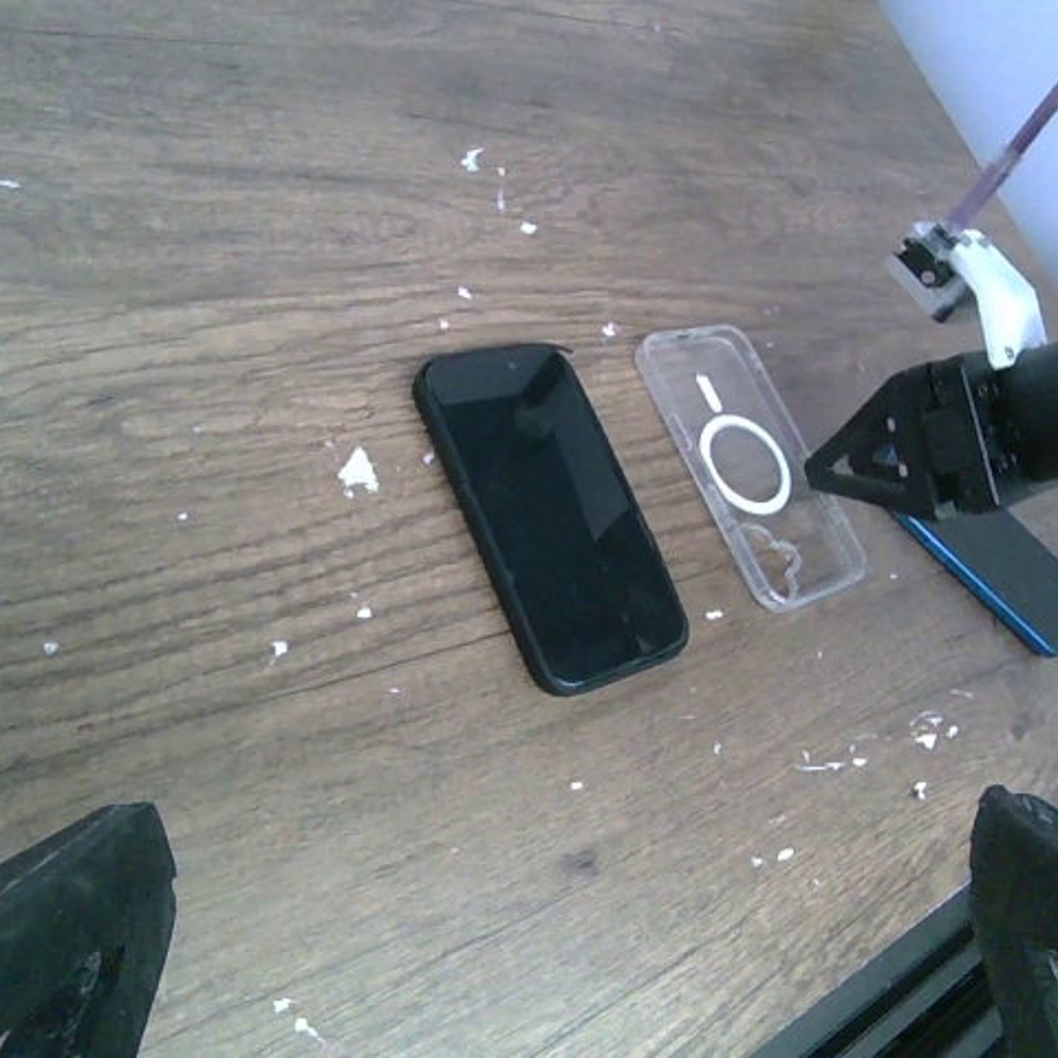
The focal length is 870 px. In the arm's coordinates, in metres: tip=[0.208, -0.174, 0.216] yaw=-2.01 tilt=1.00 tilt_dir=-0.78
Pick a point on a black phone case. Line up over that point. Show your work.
Black phone case: at (430, 417)
Where the gripper would land: (264, 939)
Error right in the image ≈ 0.037 m
Error up in the image ≈ 0.195 m
Image right, in the arm's axes = (cos(yaw), sin(yaw)) = (cos(-2.01), sin(-2.01)) = (-0.425, -0.905)
Image up, in the arm's axes = (-sin(yaw), cos(yaw)) = (0.905, -0.425)
Move = error right × image right + error up × image up = 0.037 × (-0.425, -0.905) + 0.195 × (0.905, -0.425) = (0.161, -0.116) m
New position = tip + move = (0.208, -0.174) + (0.161, -0.116) = (0.369, -0.290) m
Distance to move = √(0.161² + (-0.116)²) = 0.198 m
Lined up before the move (within 0.02 m)? 0.198 ≥ 0.02, so no
